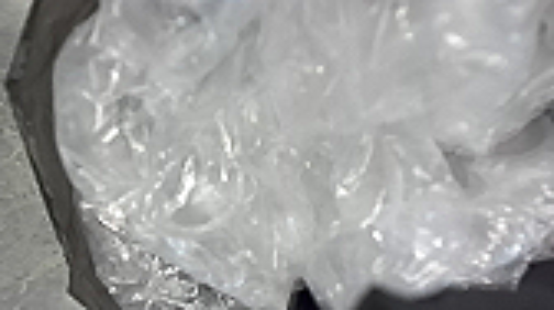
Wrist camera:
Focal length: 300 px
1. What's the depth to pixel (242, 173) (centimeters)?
Roughly 13.3 cm
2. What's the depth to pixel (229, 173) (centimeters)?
Roughly 13.4 cm
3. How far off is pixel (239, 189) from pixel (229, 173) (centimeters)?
Roughly 0.9 cm
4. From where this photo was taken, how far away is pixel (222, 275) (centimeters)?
Roughly 14.1 cm
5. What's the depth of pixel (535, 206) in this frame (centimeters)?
Roughly 12.5 cm
